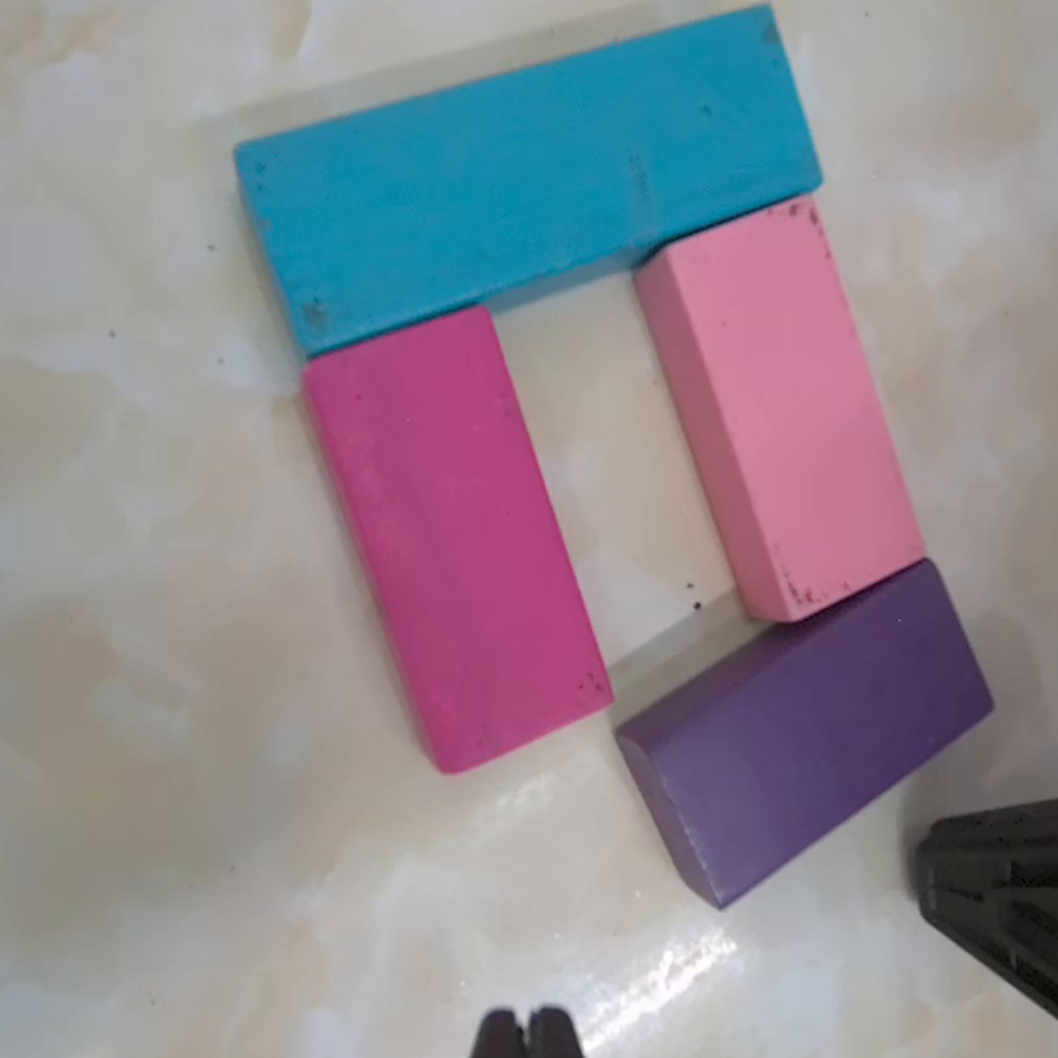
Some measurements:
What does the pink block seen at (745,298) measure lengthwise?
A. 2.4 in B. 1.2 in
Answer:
A.
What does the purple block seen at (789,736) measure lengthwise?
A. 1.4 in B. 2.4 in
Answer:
B.
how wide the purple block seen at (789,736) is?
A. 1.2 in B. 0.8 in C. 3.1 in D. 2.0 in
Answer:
A.
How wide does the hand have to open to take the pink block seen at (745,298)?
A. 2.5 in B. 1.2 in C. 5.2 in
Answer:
B.
